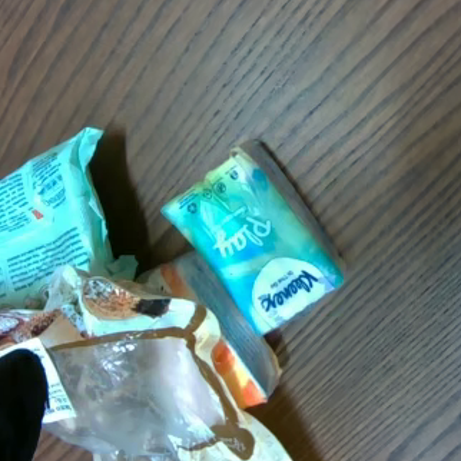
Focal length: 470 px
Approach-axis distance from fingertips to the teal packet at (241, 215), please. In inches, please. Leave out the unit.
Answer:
4.1
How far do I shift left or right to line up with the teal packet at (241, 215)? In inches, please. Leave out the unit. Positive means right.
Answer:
-0.5
